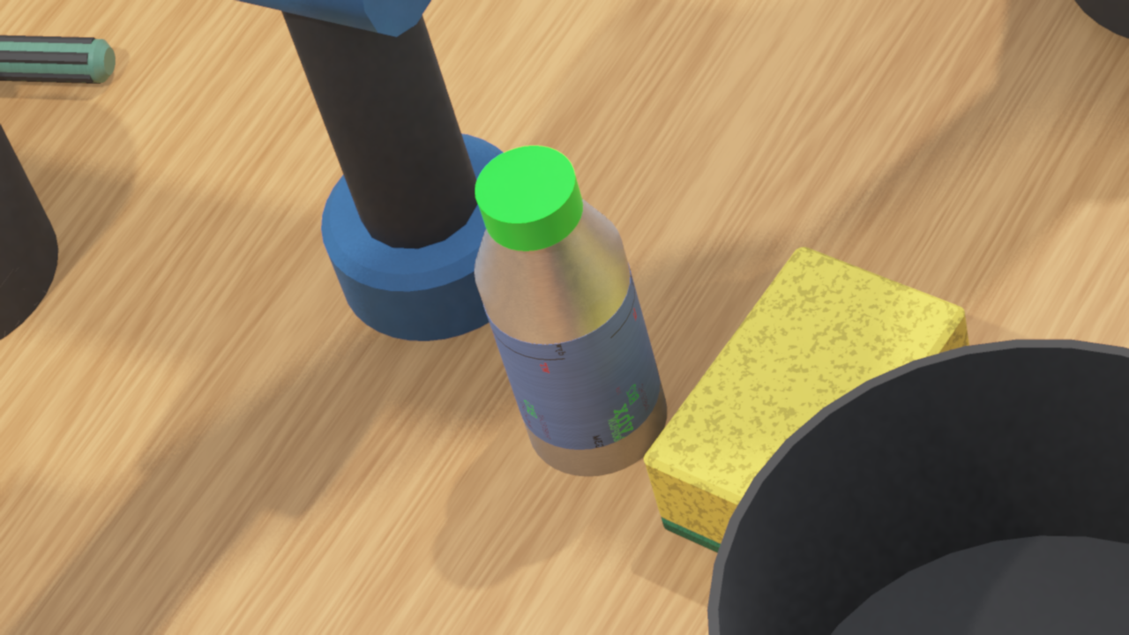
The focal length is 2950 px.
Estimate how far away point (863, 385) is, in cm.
82.7
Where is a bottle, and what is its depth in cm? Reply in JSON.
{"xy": [565, 317], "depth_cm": 88.1}
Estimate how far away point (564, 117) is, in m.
1.04
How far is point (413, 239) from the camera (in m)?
0.97
